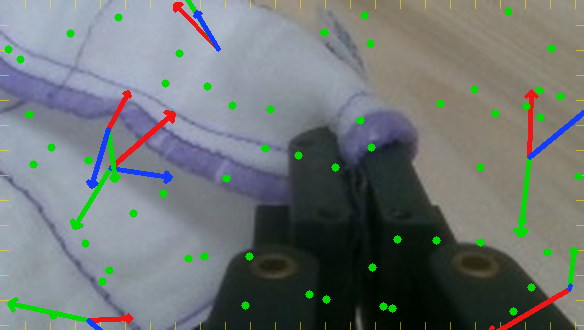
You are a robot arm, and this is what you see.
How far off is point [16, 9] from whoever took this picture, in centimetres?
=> 15.1
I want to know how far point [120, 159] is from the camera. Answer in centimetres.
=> 14.8
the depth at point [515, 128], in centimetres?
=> 15.2
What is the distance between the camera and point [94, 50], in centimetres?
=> 14.1
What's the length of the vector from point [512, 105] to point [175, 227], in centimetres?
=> 9.6
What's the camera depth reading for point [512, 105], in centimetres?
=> 15.5
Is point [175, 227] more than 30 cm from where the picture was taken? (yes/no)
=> no
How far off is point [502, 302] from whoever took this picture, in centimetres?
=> 6.4
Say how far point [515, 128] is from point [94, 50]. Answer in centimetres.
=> 11.2
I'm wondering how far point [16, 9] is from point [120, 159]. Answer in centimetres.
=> 5.1
